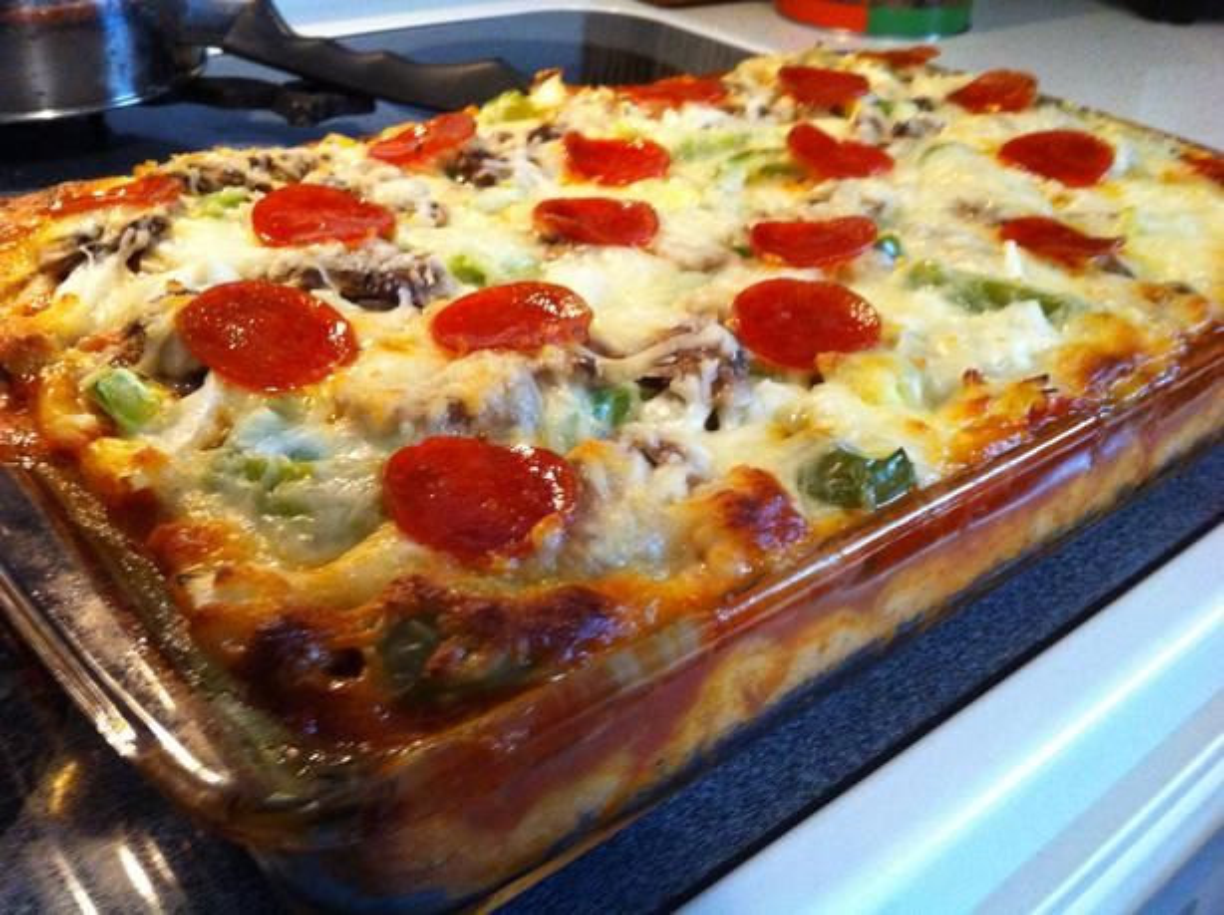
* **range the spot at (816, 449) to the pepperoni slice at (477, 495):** 2.9 inches.
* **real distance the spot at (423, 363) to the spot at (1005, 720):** 5.6 inches.
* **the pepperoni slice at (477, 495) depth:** 14.4 inches.
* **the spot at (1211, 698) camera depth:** 16.4 inches.
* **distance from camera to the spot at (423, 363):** 16.3 inches.
